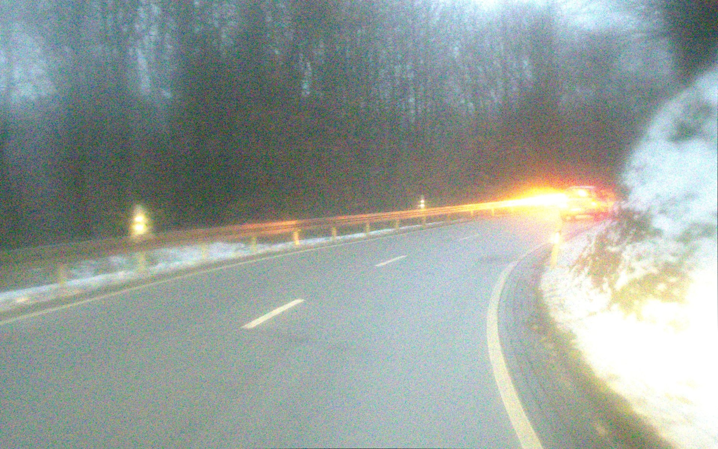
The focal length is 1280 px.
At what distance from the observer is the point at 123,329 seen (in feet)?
47.3

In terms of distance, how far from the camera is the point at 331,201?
5395 cm

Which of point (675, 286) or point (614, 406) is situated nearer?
point (614, 406)

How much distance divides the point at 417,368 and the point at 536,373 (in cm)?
111

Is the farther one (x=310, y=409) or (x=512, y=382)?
(x=512, y=382)

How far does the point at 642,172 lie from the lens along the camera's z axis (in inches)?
716

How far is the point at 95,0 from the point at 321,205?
2021 centimetres

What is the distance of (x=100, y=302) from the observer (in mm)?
18113

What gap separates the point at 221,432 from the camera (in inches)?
333

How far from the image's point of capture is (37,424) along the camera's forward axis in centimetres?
878

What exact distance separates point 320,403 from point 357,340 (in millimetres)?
4485

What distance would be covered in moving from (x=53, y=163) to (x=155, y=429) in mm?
24954

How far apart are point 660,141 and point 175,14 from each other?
2089 centimetres

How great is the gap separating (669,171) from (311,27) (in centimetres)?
2764

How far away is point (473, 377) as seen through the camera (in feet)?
37.3

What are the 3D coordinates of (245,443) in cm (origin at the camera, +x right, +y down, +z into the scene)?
(-70, 139, 806)

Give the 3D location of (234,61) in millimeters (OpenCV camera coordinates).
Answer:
(-3953, -5097, 41442)

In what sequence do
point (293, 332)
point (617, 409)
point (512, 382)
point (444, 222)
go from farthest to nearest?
point (444, 222) > point (293, 332) > point (512, 382) > point (617, 409)

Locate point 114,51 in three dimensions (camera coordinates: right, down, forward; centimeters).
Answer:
(-702, -486, 3719)

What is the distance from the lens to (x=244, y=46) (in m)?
41.3

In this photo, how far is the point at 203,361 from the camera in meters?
12.3

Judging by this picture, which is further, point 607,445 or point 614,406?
point 614,406

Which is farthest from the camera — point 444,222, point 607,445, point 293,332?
point 444,222
